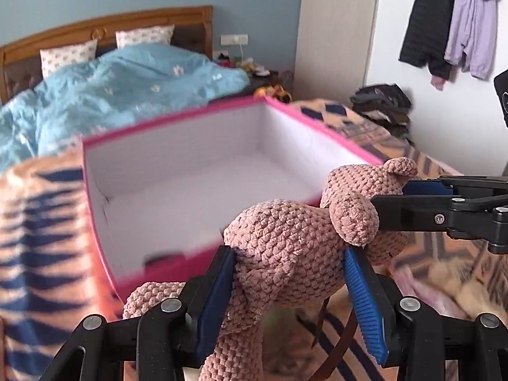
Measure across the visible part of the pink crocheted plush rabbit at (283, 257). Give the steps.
True size ≈ 5.4 cm
Endpoints: (238, 215), (326, 298)
Apparent size = √((326 − 238)² + (298 − 215)²) = 121 px
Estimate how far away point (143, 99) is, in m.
1.147
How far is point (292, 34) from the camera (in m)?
2.351
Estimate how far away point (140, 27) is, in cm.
158.7
